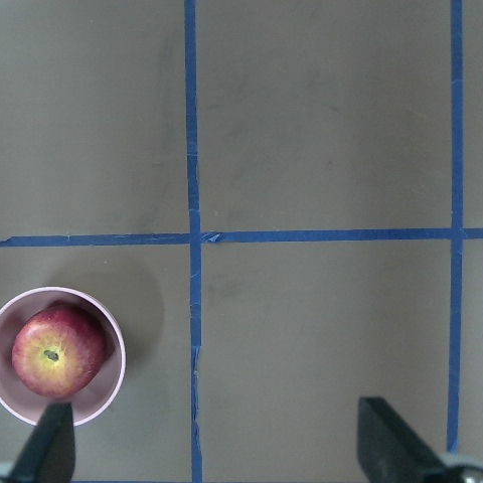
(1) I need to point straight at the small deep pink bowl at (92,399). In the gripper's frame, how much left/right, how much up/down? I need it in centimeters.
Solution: Move 8.9 cm left and 10.3 cm down.
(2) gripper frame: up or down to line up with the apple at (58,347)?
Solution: It's down.
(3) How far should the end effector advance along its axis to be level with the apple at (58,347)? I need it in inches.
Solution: Approximately 8.1 in.
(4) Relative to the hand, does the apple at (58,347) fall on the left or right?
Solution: Left, that's it.
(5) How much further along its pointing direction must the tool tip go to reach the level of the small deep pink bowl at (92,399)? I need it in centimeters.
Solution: Approximately 23.4 cm.
